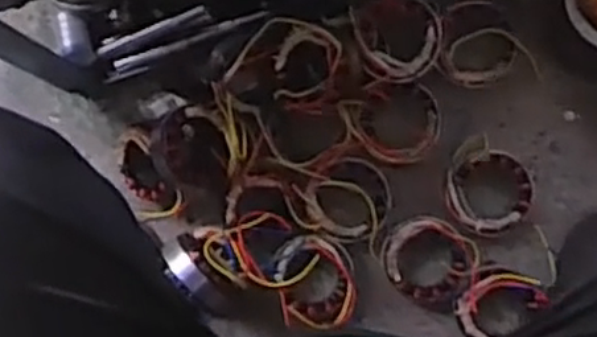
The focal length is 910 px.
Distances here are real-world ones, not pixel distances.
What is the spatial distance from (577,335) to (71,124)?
2.148 feet

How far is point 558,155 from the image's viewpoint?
3.172 ft

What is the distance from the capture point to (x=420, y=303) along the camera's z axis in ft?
3.143

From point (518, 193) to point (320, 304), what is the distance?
9.34 inches

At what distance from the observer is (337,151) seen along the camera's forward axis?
3.206ft

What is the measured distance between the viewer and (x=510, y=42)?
957 mm

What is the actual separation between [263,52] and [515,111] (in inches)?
10.82

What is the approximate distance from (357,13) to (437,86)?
12.7cm

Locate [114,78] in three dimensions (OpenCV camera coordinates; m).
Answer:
(-0.203, -0.099, 0.999)

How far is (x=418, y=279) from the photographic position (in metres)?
0.966

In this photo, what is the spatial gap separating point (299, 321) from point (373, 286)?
98 mm

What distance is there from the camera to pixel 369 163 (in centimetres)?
96.8

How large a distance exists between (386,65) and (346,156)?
0.370ft

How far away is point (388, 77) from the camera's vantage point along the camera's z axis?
0.922m

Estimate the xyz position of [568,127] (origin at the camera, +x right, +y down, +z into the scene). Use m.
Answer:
(0.284, -0.043, 0.965)

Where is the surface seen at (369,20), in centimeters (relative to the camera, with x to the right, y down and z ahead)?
(7.2, -15.1, 93.1)

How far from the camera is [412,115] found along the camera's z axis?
942 millimetres

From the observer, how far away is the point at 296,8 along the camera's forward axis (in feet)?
3.321
